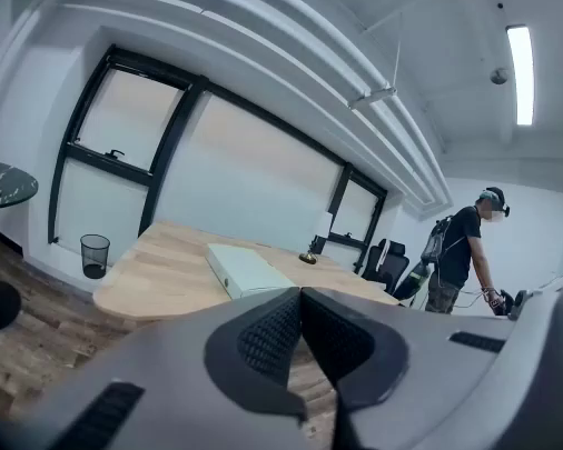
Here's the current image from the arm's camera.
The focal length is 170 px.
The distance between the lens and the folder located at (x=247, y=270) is 0.60 m.
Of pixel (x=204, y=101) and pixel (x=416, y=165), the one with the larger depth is pixel (x=416, y=165).
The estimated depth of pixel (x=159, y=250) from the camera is 0.58 m.
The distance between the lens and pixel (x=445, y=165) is 2.07 m.
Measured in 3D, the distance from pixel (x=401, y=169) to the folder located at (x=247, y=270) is 2.02 m.
